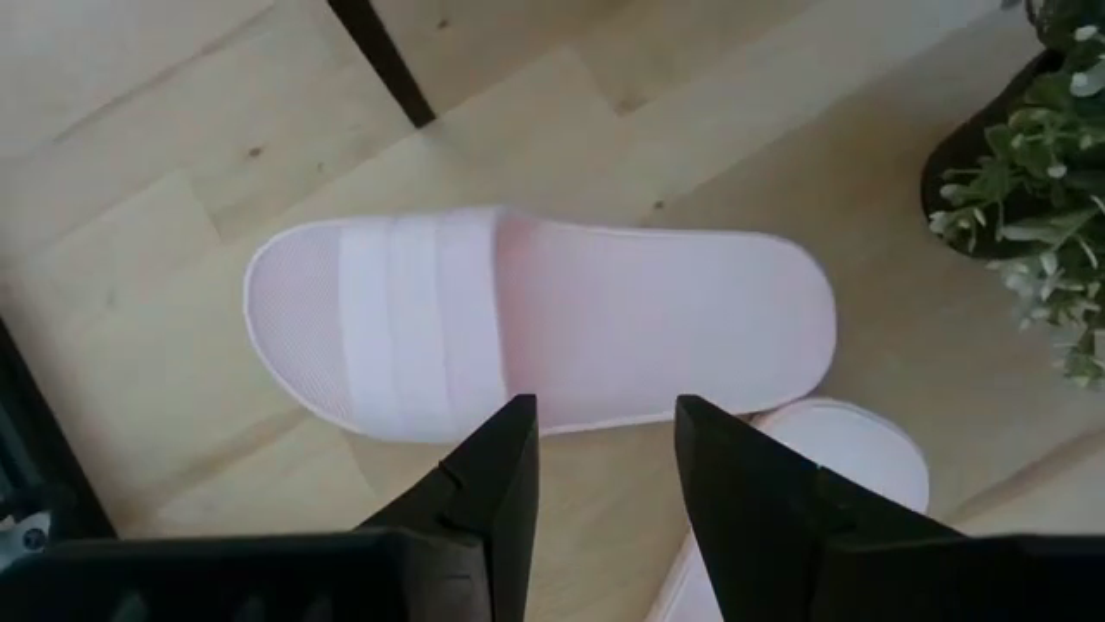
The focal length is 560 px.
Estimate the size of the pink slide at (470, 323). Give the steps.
Actual span ≈ 25.9 cm
Endpoints: (252, 341), (830, 295)
Apparent span = √((830 - 252)² + (341 - 295)²) = 580 px
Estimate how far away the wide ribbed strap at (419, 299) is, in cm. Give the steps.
Actual span ≈ 8.7 cm
Endpoints: (415, 216), (428, 442)
Apparent span = √((428 - 415)² + (442 - 216)²) = 226 px
Distance = focal length × actual span / apparent span = 560 × 8.7 / 226 = 21.6 cm
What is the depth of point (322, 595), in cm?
3.5
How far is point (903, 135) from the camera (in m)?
0.265
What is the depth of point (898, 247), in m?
0.262
